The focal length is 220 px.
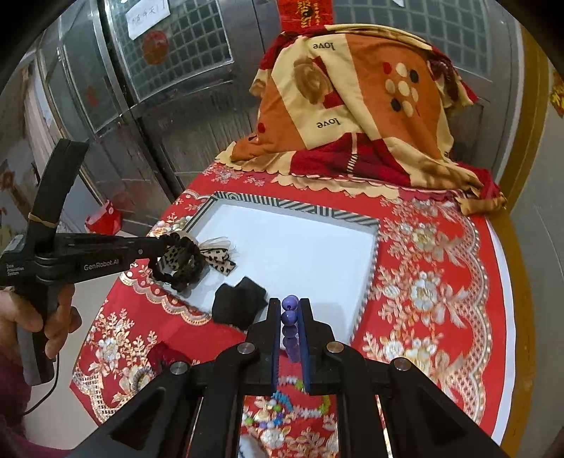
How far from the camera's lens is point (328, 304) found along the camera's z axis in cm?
28.5

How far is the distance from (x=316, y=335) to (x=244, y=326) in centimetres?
17.6

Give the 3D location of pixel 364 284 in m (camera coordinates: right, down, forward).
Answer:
(0.113, 0.048, 0.291)

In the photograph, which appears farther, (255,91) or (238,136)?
(238,136)

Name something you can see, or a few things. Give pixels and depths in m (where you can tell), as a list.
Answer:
- colourful bead bracelet (300, 398)
- black scrunchie (182, 262): 0.346 m
- purple bead bracelet (289, 317)
- bow (217, 257): 0.336 m

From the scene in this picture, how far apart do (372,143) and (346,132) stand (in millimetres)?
68

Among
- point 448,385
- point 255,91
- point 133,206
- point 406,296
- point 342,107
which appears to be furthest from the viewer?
point 133,206

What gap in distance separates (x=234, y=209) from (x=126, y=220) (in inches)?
91.23

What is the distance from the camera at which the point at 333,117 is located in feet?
1.516

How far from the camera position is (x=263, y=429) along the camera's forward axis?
195 mm

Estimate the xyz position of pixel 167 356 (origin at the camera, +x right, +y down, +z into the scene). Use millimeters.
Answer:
(-169, 154, 255)

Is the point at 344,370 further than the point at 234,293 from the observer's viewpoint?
No

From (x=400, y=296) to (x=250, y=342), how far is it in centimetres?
26.7

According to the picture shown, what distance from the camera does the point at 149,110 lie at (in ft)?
2.553

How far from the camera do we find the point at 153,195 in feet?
4.246

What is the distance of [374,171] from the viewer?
430 millimetres

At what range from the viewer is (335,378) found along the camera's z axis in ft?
0.211

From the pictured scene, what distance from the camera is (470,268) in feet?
0.884
